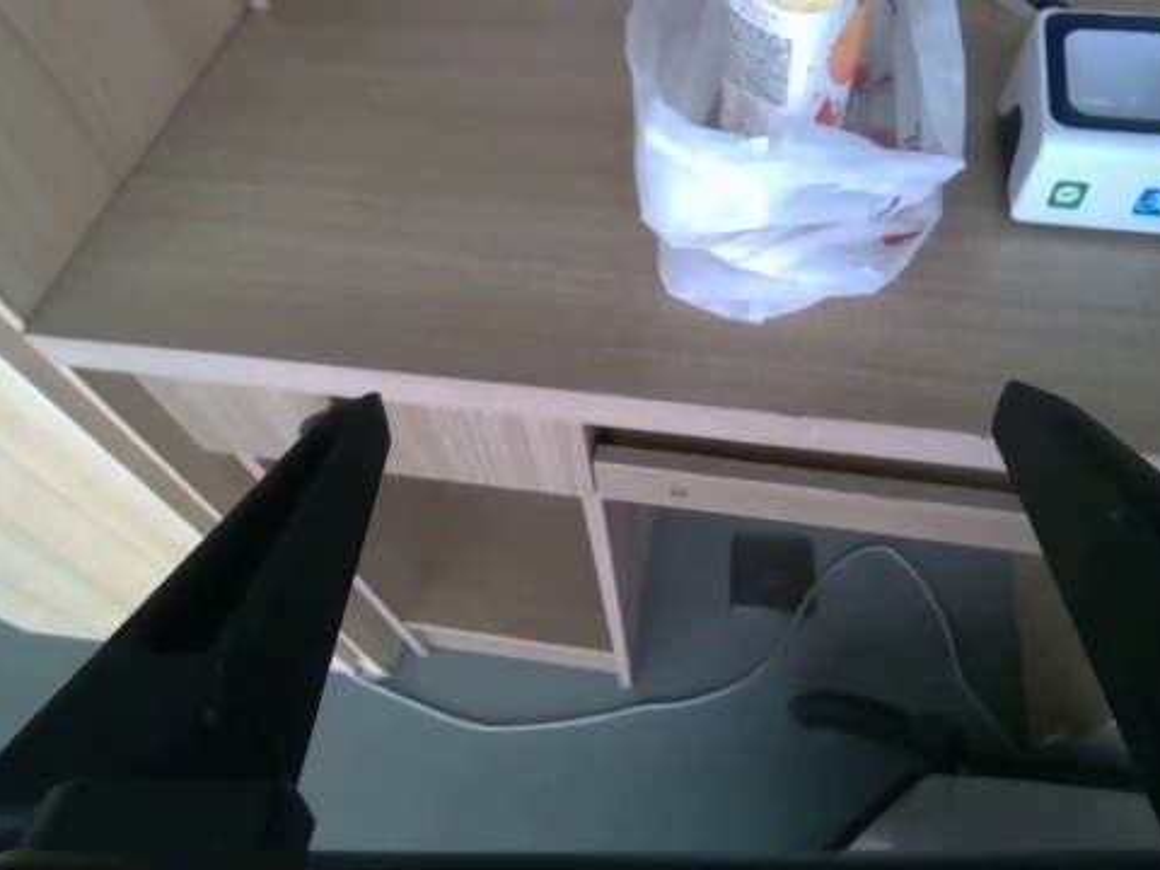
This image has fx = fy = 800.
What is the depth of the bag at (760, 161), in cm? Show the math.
Actual size: about 15.8 cm
Opposite edges: (636, 161), (963, 161)
Size in pixels = 963 - 636 = 327 px
Distance = focal length * actual size / size in pixels = 800 * 15.8 / 327 = 38.7 cm
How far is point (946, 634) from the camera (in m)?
1.02
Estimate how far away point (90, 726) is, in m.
0.07
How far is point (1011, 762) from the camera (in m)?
0.92
